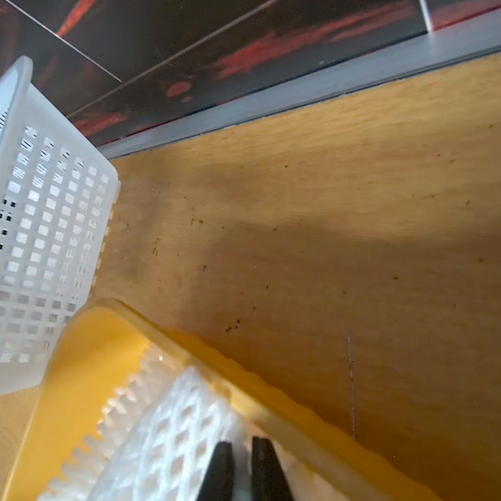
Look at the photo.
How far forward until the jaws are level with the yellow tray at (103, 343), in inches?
3.6
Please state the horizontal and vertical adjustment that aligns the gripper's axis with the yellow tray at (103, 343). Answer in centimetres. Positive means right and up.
(-8.1, -3.3)
